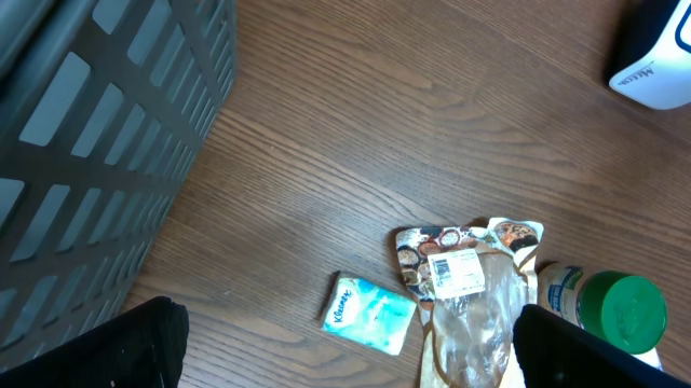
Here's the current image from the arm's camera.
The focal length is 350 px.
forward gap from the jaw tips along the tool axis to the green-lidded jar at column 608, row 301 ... 5.9 inches.
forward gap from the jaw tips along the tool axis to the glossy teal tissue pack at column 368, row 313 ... 6.3 inches.
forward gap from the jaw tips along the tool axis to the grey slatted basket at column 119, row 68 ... 2.4 inches.
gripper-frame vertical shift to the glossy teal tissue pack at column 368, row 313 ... 6.2 inches down.
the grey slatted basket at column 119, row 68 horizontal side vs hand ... Left.
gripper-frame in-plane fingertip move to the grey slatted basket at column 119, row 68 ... 3.2 inches left / 2.3 inches up.
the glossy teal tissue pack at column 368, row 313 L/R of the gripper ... Right.
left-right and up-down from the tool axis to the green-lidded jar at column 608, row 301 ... 8.6 inches right / 5.3 inches down.
